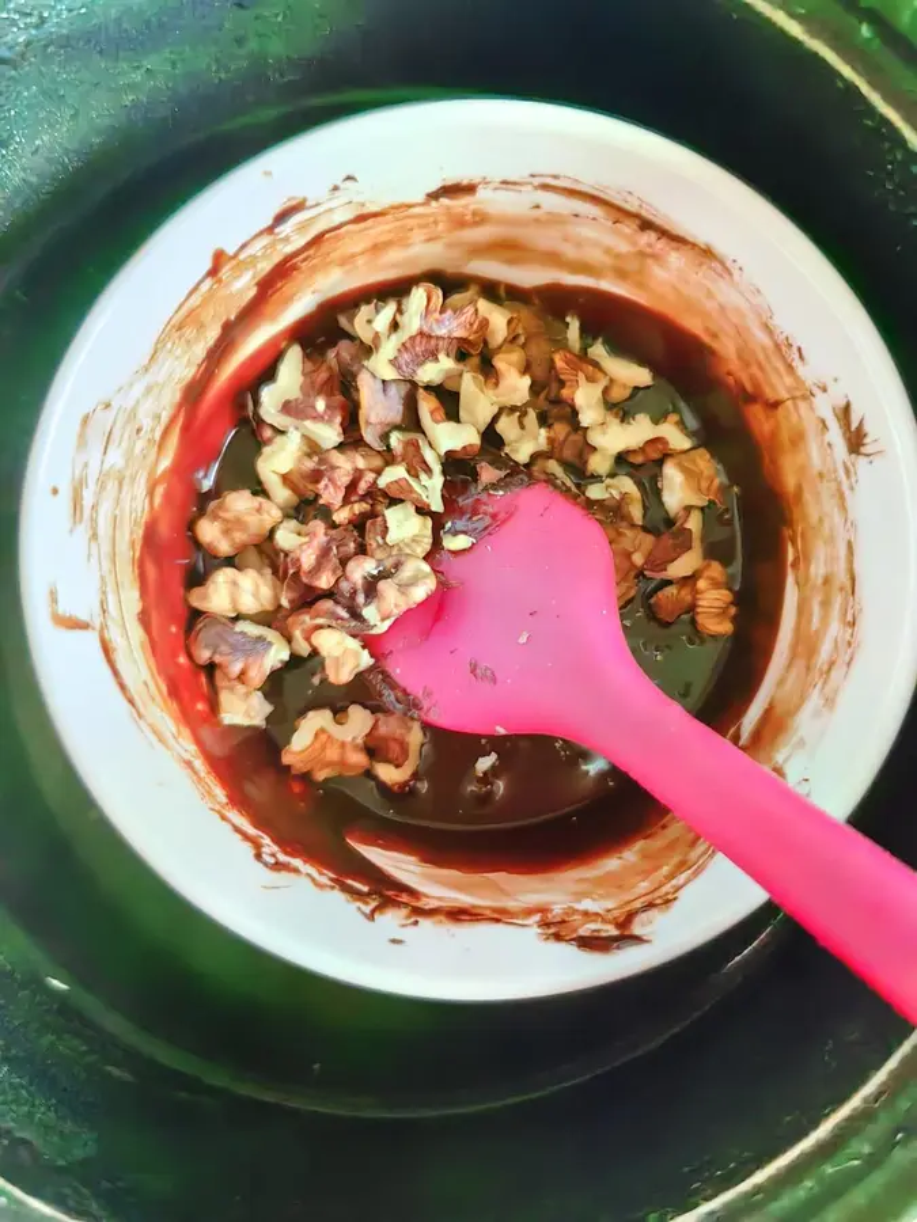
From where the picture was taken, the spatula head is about 0.250 meters away.
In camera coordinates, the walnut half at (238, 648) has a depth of 0.268 meters.
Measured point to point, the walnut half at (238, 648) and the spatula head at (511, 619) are 0.065 meters apart.
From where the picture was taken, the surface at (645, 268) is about 0.273 meters away.
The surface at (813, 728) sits 0.262 meters from the camera.
